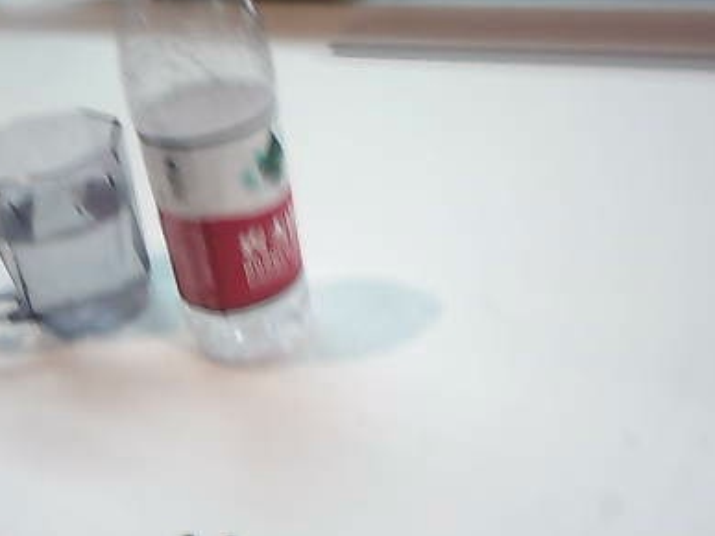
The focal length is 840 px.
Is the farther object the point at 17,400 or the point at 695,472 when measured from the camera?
the point at 17,400

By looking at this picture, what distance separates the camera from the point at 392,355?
40.2 cm

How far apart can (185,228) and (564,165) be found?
0.273 m

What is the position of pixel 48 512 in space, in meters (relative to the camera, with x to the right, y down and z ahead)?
(-0.127, 0.101, 0.341)

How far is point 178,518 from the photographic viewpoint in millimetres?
332

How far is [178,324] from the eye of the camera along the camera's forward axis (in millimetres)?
439

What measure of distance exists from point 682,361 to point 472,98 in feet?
1.018

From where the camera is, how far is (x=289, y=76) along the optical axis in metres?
0.715

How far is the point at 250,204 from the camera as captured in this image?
1.163 ft

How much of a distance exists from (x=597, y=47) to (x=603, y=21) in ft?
0.196

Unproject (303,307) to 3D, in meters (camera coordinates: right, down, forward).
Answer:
(-0.026, 0.019, 0.411)

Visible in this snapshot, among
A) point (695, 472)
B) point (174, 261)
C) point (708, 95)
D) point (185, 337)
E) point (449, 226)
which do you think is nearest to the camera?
point (695, 472)

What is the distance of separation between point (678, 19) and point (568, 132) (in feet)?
0.725

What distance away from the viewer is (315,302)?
0.444m

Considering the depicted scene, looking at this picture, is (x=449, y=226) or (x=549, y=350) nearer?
(x=549, y=350)

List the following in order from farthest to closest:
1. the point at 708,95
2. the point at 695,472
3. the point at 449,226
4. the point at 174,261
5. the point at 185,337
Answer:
the point at 708,95 > the point at 449,226 > the point at 185,337 > the point at 174,261 > the point at 695,472

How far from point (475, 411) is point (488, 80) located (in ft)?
1.186

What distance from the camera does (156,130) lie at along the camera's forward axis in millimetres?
334

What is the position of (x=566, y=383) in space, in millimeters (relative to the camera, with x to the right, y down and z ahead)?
(90, 50, 376)

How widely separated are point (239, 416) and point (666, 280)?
0.721 feet

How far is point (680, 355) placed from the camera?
0.384m

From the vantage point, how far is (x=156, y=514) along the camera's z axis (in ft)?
1.101

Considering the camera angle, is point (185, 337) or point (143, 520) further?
point (185, 337)
